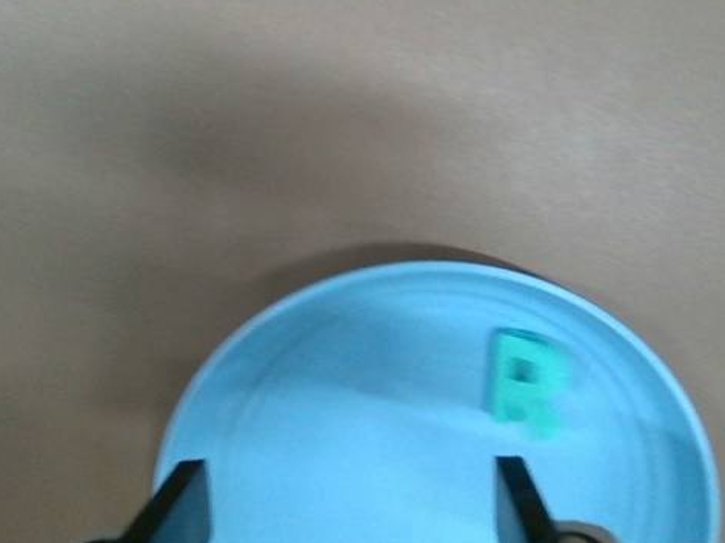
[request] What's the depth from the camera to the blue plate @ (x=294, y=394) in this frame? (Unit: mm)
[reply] 223 millimeters
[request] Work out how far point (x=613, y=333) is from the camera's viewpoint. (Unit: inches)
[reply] 7.6 inches
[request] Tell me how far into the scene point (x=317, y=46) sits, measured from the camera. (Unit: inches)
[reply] 7.9 inches
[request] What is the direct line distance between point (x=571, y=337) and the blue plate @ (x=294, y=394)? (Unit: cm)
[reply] 10.2 centimeters
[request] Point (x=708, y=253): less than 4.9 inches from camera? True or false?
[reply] false
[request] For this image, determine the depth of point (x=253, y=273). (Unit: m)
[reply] 0.219 meters
